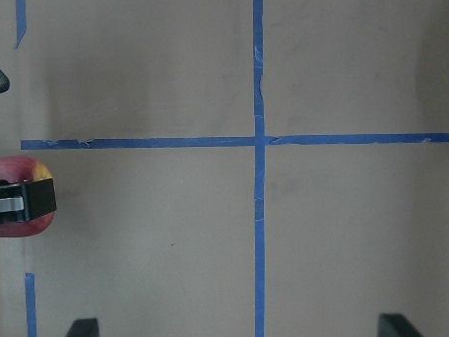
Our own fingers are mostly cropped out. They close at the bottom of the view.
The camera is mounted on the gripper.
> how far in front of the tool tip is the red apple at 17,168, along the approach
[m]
0.247
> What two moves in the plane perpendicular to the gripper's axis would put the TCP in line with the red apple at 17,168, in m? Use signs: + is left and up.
0.175, 0.024
